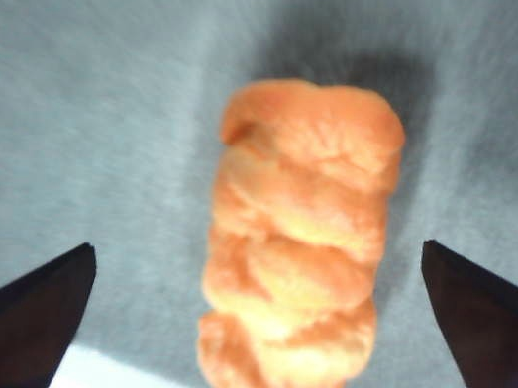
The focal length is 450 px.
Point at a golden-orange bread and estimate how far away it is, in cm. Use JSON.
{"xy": [300, 230], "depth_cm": 12.3}
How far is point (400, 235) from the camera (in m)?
0.162
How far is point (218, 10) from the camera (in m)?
0.165
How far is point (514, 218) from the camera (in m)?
0.152
